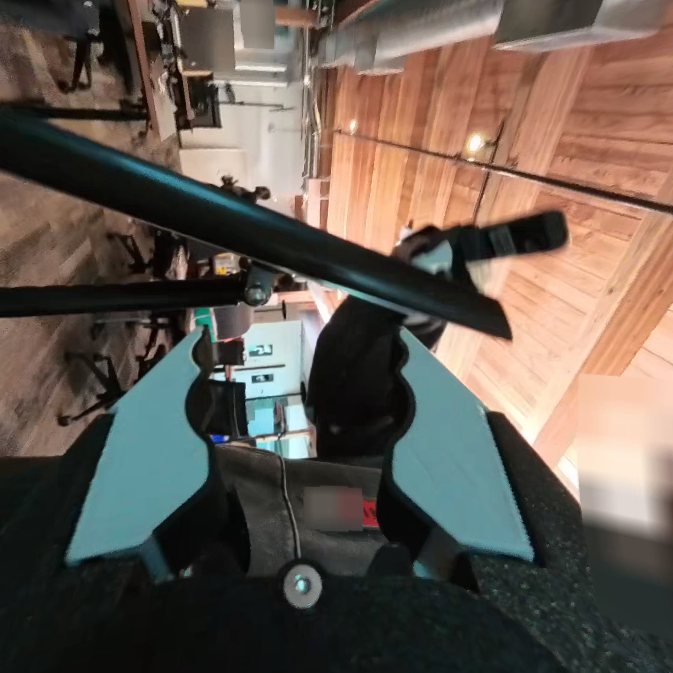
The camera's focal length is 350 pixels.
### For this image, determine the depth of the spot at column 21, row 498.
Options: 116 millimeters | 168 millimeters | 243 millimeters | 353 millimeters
353 millimeters

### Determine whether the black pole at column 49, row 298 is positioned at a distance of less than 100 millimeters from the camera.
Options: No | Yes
No

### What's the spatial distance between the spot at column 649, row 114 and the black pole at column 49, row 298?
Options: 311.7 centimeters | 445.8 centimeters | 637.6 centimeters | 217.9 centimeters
311.7 centimeters

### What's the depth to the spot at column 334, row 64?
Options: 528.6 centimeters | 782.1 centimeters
528.6 centimeters

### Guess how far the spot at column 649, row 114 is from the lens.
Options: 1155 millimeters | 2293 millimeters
2293 millimeters

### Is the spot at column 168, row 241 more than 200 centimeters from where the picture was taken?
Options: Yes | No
Yes

